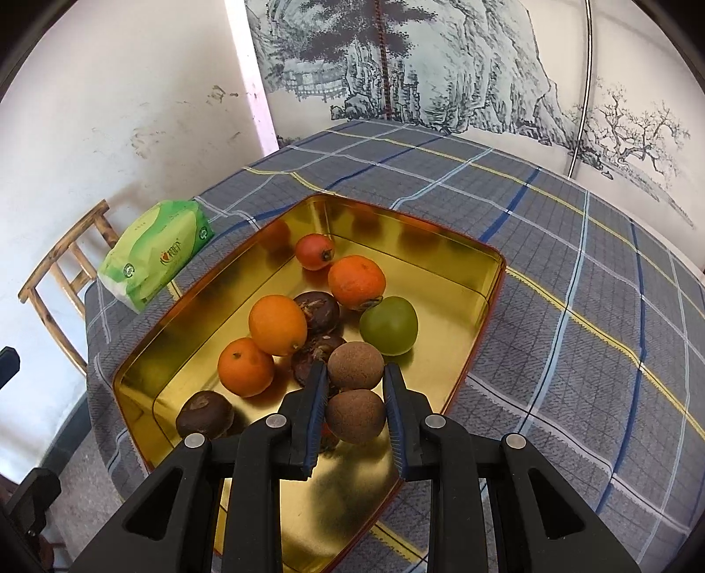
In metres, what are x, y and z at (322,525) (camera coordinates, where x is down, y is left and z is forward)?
(0.128, 0.017, 0.113)

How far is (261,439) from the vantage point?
6.8 cm

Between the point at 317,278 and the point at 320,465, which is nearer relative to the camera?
the point at 320,465

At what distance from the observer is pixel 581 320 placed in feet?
0.568

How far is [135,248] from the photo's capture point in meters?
0.213

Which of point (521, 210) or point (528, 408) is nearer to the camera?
point (528, 408)

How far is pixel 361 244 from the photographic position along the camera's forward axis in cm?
24.7

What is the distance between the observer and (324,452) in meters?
0.143

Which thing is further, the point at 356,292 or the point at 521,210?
the point at 521,210

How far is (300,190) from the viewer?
33.9cm

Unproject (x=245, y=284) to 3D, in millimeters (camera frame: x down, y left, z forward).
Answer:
(-11, 90, 213)

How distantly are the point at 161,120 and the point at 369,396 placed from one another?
3.327ft

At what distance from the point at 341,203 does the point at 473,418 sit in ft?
0.642

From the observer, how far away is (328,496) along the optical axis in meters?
0.125

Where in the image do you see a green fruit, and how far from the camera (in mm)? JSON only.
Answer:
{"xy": [389, 325], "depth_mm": 161}

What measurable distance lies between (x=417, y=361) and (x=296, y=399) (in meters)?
0.106

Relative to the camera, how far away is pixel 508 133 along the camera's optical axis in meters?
0.474

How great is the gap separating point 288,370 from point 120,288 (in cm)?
20.8
